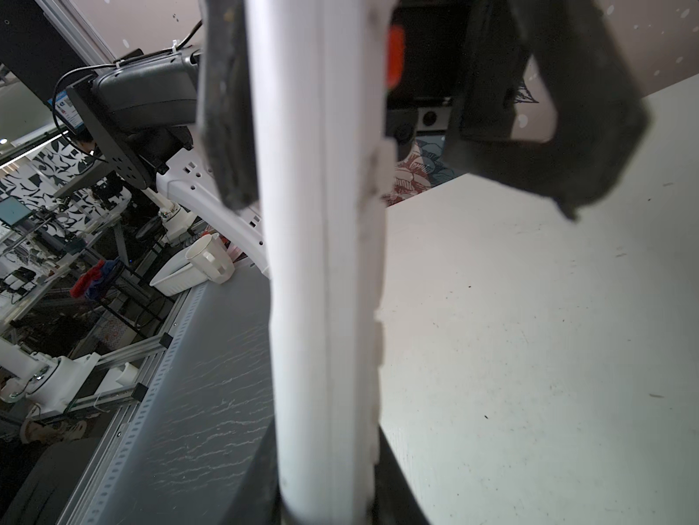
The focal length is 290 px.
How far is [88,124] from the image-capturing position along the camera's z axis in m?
0.29

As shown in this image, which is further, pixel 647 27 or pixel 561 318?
pixel 647 27

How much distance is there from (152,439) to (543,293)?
2.196 ft

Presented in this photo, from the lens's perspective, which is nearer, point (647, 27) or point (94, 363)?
point (647, 27)

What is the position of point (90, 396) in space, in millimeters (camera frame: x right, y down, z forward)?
(-645, 312, 677)

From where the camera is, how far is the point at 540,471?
0.932ft

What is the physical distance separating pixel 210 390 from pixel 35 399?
0.55m

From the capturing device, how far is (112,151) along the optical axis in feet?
1.00

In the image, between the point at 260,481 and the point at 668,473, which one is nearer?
the point at 260,481

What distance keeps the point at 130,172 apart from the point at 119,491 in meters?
0.50

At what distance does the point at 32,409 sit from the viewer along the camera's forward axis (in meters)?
0.68

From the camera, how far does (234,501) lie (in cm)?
6.0

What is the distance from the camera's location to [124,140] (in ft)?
0.99

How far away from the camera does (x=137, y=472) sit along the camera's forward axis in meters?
0.48

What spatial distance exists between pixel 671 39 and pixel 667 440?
627 mm

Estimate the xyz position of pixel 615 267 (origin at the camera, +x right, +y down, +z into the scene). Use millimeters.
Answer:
(306, 5, 372)

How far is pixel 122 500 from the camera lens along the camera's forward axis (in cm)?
45.5
